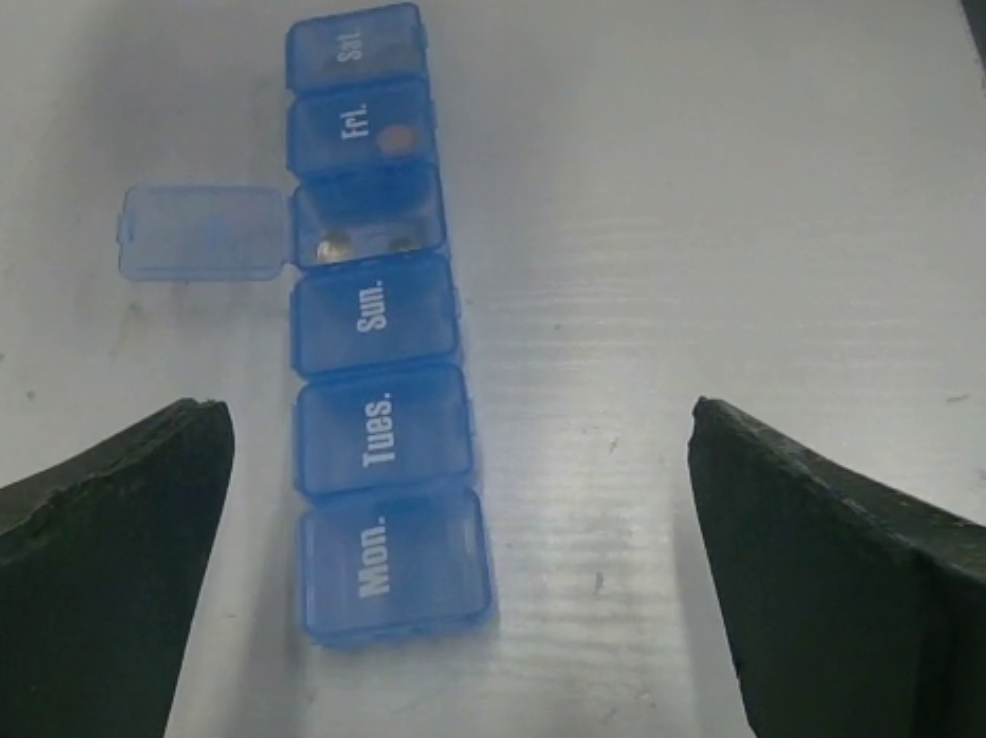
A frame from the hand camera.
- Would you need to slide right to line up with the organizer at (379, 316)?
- no
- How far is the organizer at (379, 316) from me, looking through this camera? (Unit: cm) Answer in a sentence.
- I'd estimate 19.1 cm.
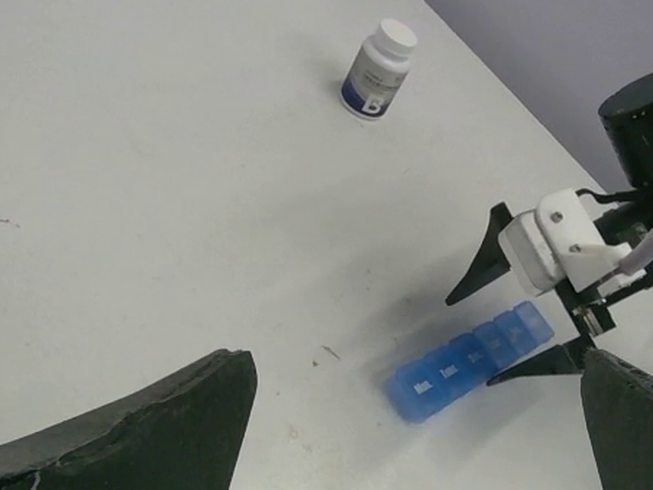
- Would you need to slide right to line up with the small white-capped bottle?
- no
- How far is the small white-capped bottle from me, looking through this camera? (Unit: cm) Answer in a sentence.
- I'd estimate 52.7 cm.
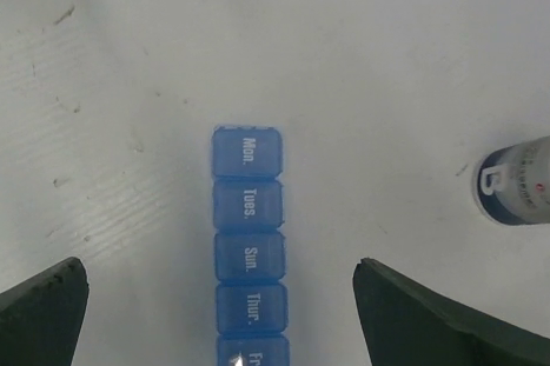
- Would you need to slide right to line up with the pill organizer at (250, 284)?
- yes
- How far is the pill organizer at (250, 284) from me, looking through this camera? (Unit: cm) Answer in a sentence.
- I'd estimate 25.0 cm.
